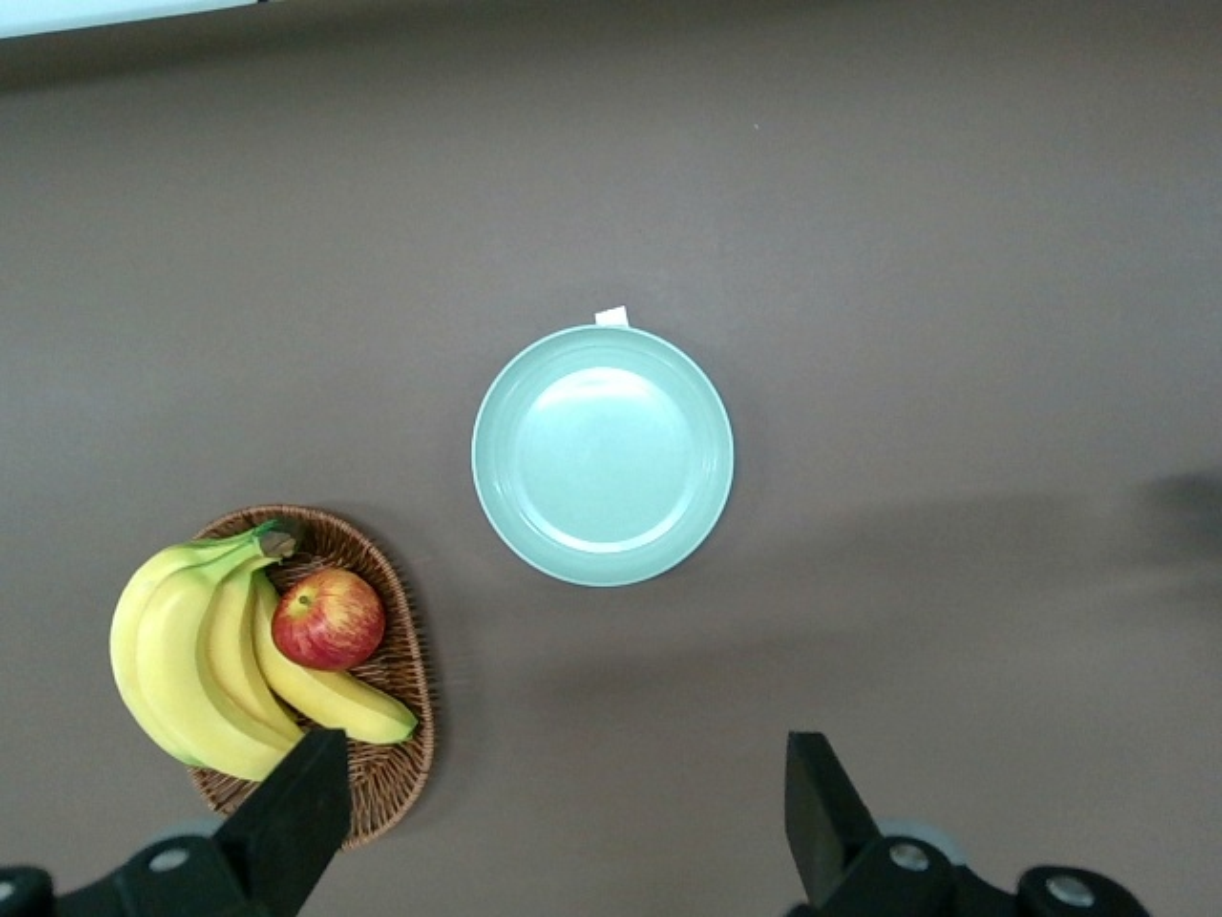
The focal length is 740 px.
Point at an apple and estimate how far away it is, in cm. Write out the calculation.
Location: (329, 621)
Opposite edges: (284, 656), (373, 590)
Span in pixels = sqrt((373 - 284)^2 + (656 - 590)^2) = 111 px
True span: about 7.7 cm
Distance = focal length * true span / span in pixels = 740 * 7.7 / 111 = 51.3 cm
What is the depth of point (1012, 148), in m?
0.554
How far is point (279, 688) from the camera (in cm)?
55.3
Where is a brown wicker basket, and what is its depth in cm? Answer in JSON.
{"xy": [388, 774], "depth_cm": 59.2}
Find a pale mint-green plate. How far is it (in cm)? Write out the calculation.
Location: (600, 444)
Opposite edges: (472, 455), (732, 455)
Span in pixels = 732 - 472 = 260 px
True span: about 19.6 cm
Distance = focal length * true span / span in pixels = 740 * 19.6 / 260 = 55.8 cm
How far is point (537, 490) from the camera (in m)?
0.578
